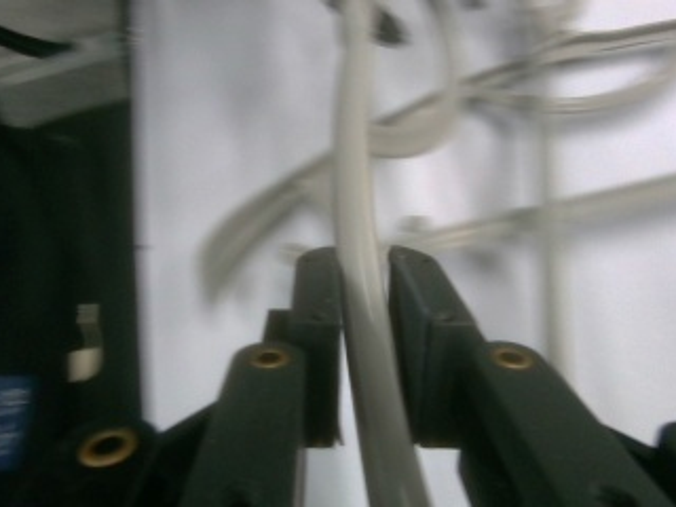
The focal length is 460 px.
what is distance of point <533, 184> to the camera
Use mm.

226 millimeters

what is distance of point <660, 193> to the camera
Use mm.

215 millimeters

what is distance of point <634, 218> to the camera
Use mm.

213 millimeters

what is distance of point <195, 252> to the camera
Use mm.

228 millimeters

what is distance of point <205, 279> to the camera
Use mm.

210 millimeters

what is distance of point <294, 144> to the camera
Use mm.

251 millimeters

